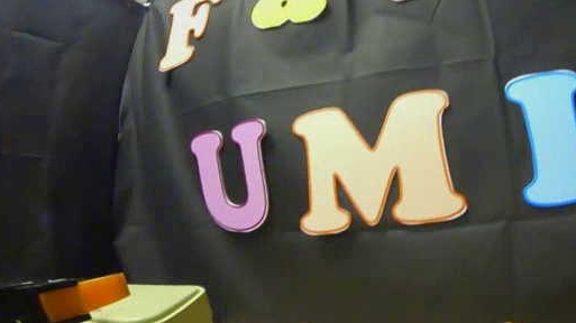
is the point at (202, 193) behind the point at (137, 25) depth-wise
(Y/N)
N
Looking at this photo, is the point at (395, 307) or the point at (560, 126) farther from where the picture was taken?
the point at (395, 307)
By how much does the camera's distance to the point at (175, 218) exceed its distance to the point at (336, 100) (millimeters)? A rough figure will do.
~255 millimeters
